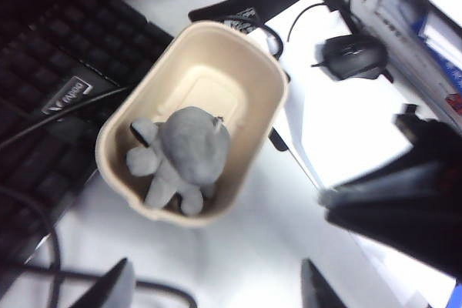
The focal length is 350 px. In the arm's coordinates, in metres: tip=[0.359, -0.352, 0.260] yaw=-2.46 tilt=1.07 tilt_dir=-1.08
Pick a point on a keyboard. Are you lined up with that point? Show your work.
Keyboard: at (72, 44)
Going straight down, the gripper lands at: (140, 306)
Gap right in the image ≈ -0.096 m
Gap up in the image ≈ 0.193 m
Image right, in the arm's axes = (cos(yaw), sin(yaw)) = (cos(-2.46), sin(-2.46)) = (-0.777, -0.630)
Image up, in the arm's axes = (-sin(yaw), cos(yaw)) = (0.630, -0.777)
Move = gap right × image right + gap up × image up = -0.096 × (-0.777, -0.630) + 0.193 × (0.630, -0.777) = (0.196, -0.089) m
Goal = tip + move = (0.359, -0.352) + (0.196, -0.089) = (0.555, -0.441) m
Distance to move = √(0.196² + (-0.089)²) = 0.215 m
Lined up (within 0.02 m)? 0.215 ≥ 0.02, so no
